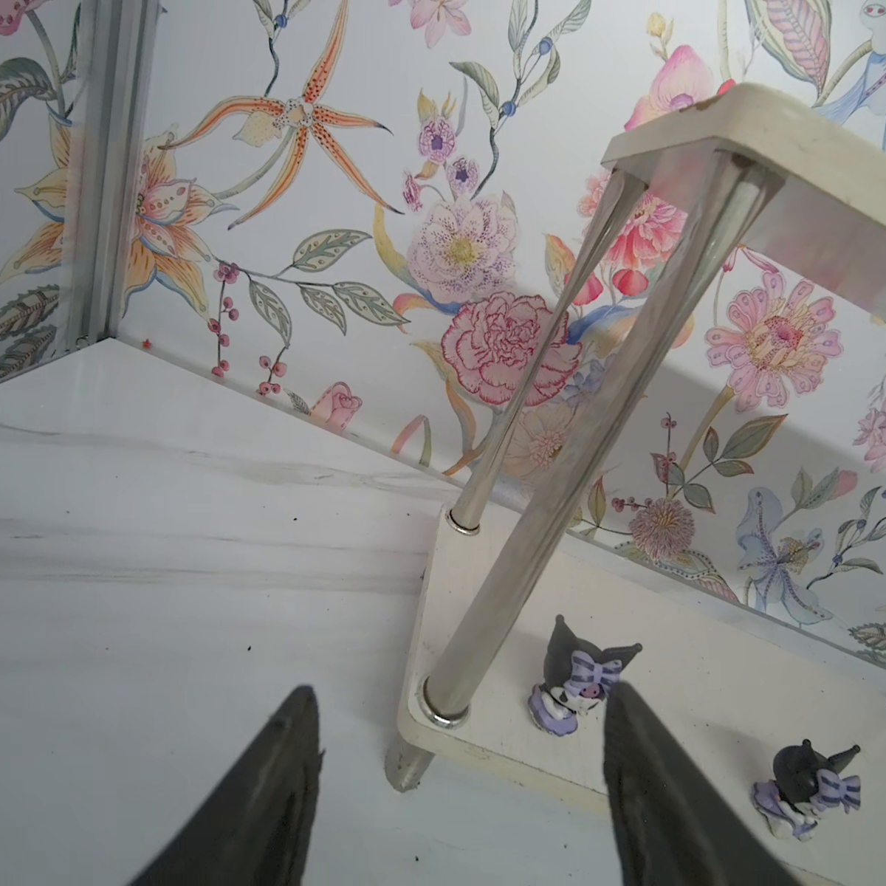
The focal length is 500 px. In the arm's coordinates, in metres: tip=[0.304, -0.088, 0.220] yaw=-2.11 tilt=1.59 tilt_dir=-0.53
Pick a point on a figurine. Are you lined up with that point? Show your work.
Figurine: pixel (808, 783)
Spot straight below the gripper: below the image
Offset right in the image ~ 0.268 m
Offset up in the image ~ 0.110 m
Image right, in the arm's axes = (cos(yaw), sin(yaw)) = (cos(-2.11), sin(-2.11)) = (-0.513, -0.858)
Image up, in the arm's axes = (-sin(yaw), cos(yaw)) = (0.858, -0.513)
Move = offset right * image right + offset up * image up = 0.268 * (-0.513, -0.858) + 0.110 * (0.858, -0.513) = (-0.043, -0.286) m
Goal = tip + move = (0.304, -0.088) + (-0.043, -0.286) = (0.261, -0.374) m
Distance to move = sqrt((-0.043)**2 + (-0.286)**2) = 0.289 m
Lined up (within 0.02 m)? 0.289 >= 0.02, so no
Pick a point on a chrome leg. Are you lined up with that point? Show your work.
Chrome leg: pixel (739, 189)
Spot straight below the gripper: below the image
Offset right in the image ~ 0.050 m
Offset up in the image ~ 0.115 m
Image right, in the arm's axes = (cos(yaw), sin(yaw)) = (cos(-2.11), sin(-2.11)) = (-0.513, -0.858)
Image up, in the arm's axes = (-sin(yaw), cos(yaw)) = (0.858, -0.513)
Move = offset right * image right + offset up * image up = 0.050 * (-0.513, -0.858) + 0.115 * (0.858, -0.513) = (0.073, -0.102) m
Goal = tip + move = (0.304, -0.088) + (0.073, -0.102) = (0.377, -0.190) m
Distance to move = sqrt(0.073**2 + (-0.102)**2) = 0.125 m
Lined up (within 0.02 m)? 0.125 >= 0.02, so no
